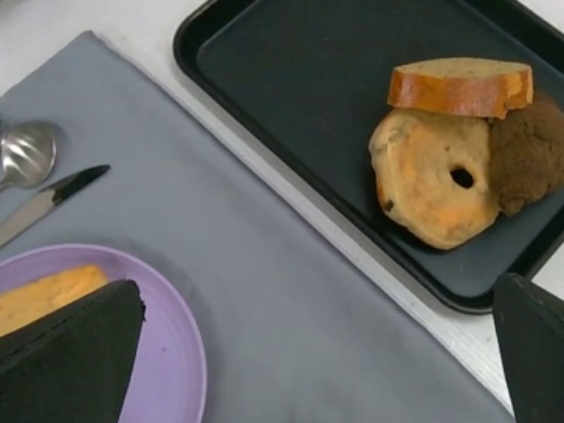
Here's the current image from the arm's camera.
What distance separates the point at <544, 217> from the point at <544, 239>? Report lengths in centimeters. No need to be exact. Leave out the unit.

2

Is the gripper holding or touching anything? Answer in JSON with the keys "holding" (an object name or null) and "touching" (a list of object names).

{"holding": null, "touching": []}

Quick one: depth of the point at <332, 90>? Report lengths in centimeters. No need to be exact. Leave out the unit.

50

Tell me the distance from the viewpoint to the tray near <306, 39>. Report lengths in centimeters. No need to be exact. Leave out the unit.

52

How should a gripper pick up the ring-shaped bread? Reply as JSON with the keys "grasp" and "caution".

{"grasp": "Close gently on opposite outer edges, or on the rim with one finger in the hole", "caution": "Move the slice resting on it first, and avoid squeezing hard enough to crush it"}

Distance between the point at <3, 237> and the tray near <306, 39> please
Report lengths in centimeters. No need to be exact. Leave out the unit.

29

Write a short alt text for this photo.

Baked goods on a dark tray beside a place setting

